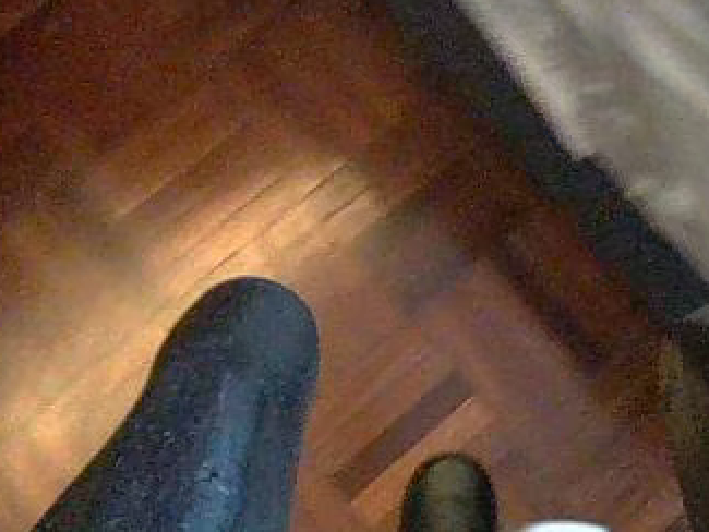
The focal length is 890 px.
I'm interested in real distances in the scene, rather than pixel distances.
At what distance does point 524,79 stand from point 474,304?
0.780ft

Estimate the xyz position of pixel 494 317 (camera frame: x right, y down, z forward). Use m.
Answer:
(0.107, 0.040, 0.669)

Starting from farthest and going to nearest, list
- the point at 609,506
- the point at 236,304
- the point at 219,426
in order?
the point at 609,506 > the point at 236,304 > the point at 219,426

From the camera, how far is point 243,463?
0.07 m

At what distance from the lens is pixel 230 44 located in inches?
27.54

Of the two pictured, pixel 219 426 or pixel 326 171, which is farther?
pixel 326 171

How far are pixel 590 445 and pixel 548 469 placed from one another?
0.04 m

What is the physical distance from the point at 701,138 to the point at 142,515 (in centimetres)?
37.0

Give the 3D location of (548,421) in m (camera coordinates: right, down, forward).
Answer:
(0.147, 0.119, 0.657)

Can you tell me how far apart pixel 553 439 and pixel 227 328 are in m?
0.60

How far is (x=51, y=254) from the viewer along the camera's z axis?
68.2 centimetres

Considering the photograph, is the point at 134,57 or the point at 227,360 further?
the point at 134,57

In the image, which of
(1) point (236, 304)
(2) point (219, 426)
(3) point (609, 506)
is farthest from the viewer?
(3) point (609, 506)

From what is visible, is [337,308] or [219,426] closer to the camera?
[219,426]

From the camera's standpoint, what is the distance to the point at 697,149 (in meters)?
0.39

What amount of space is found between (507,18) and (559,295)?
0.929 ft

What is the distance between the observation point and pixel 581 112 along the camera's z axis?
0.45 meters

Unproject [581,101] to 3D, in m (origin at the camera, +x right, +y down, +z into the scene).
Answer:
(0.114, -0.082, 0.438)

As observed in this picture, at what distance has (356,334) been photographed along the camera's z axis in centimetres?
67.1

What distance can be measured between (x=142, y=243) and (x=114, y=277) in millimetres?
33

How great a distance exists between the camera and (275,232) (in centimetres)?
68.4

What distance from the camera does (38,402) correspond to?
667mm

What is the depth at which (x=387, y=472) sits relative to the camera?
65.7 centimetres
